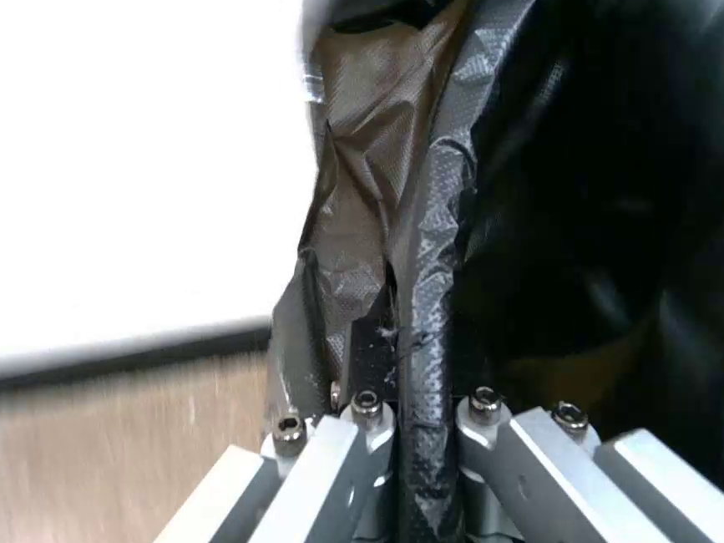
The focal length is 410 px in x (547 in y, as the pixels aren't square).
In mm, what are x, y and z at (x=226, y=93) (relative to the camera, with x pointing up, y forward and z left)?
(92, 283, 93)

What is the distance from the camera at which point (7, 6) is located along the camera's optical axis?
211 mm

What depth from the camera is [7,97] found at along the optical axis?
0.815 ft

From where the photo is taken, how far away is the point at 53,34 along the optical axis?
0.223 m

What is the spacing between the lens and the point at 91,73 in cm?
23.8

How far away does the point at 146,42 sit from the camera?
0.772 ft

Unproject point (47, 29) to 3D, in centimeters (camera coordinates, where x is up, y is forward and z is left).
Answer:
(9.7, 22.1, 16.8)

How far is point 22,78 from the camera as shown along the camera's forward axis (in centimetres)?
23.6

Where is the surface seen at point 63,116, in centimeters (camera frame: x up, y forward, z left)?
(7.4, 26.4, 19.0)

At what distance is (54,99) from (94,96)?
0.94 inches

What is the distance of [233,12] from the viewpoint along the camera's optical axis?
23.9 cm

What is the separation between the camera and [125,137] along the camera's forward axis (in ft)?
0.942

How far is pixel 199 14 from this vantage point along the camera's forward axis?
0.234 m
